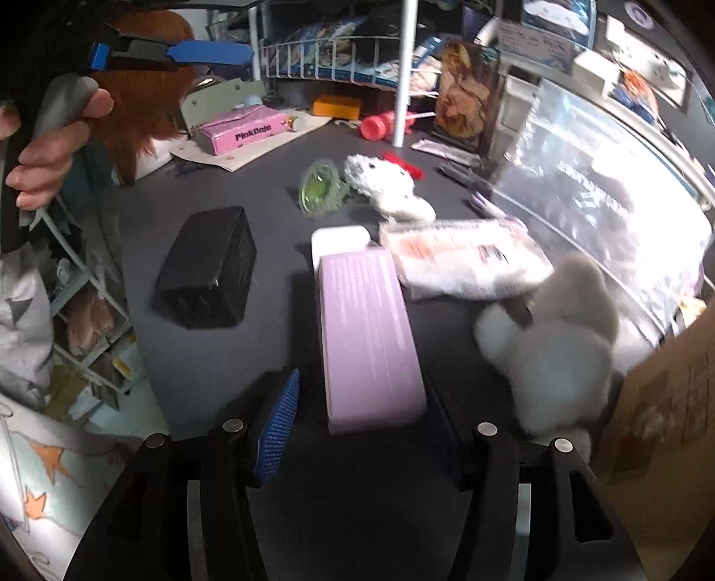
Which is further off, the surface at [294, 498] or the surface at [411, 313]? Tell me briefly.
Answer:
The surface at [411, 313] is the more distant one.
Which is further off, the surface at [342, 146] or the surface at [553, 402]? Tell me briefly.
Answer:
The surface at [342, 146] is the more distant one.
Which is further off, the surface at [557, 254] or the surface at [437, 138]? Tell me briefly.
Answer:
The surface at [437, 138] is the more distant one.
Depth reading at the surface at [320, 123], in mm? Tell me briefly.
Answer:
340 mm or so.
